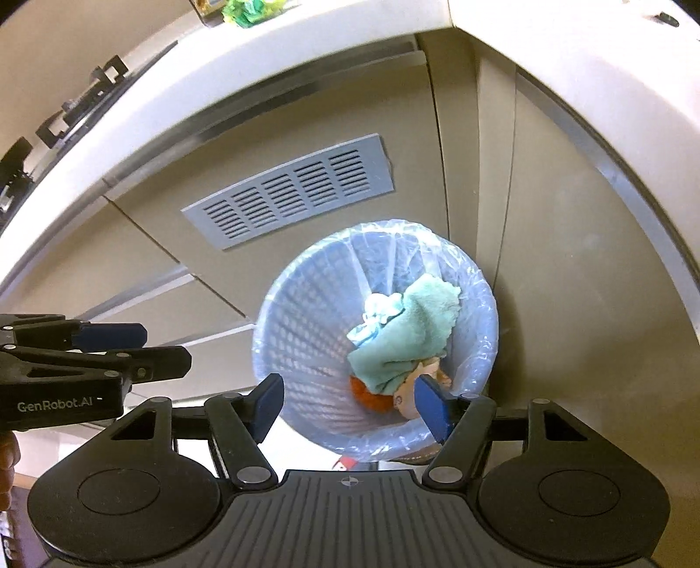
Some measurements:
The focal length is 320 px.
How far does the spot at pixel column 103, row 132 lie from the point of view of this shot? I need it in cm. Its depth is about 19.9 centimeters.
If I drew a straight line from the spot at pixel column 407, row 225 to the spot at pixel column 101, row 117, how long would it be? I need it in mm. It's about 402 millimeters.
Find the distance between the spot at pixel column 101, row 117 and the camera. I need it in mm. It's about 268 millimeters away.
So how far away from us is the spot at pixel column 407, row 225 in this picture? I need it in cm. Roughly 34.7 centimeters.
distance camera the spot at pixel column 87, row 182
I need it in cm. Its depth is about 23.3 centimeters.
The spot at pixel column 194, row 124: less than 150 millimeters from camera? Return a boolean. False
